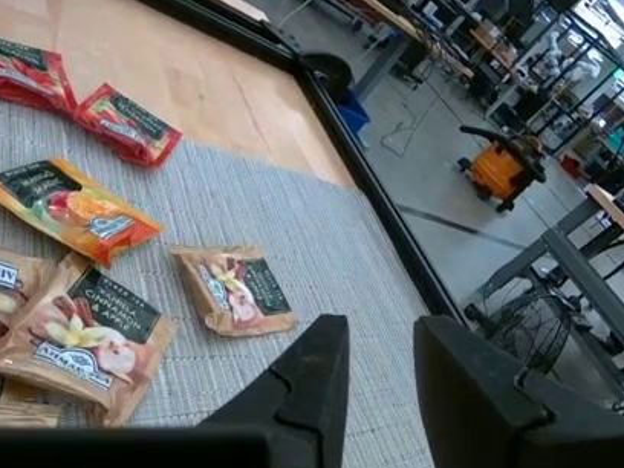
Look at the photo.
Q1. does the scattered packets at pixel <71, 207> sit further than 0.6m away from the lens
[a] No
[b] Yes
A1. a

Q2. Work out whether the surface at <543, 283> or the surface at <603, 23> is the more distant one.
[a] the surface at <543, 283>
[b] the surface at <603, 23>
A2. b

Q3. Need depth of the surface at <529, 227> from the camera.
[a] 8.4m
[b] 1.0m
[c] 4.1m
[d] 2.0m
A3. c

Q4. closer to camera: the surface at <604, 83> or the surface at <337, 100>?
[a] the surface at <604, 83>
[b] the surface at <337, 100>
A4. b

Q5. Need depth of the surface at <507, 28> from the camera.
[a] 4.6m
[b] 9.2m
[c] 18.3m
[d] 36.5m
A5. a

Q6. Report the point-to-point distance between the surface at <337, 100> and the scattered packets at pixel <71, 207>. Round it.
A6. 0.5m

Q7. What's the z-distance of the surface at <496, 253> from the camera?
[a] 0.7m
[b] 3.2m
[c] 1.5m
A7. b

